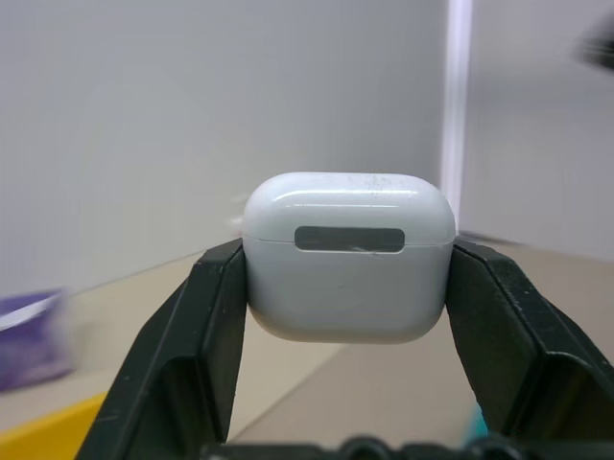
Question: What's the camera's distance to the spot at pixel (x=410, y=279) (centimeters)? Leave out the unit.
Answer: 8.5

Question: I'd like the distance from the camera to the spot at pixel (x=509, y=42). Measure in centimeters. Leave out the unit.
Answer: 90.7

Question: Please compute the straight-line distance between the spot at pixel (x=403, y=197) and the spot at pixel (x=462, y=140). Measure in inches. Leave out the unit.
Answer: 42.0

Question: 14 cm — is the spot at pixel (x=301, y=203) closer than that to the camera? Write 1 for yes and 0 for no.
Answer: 1

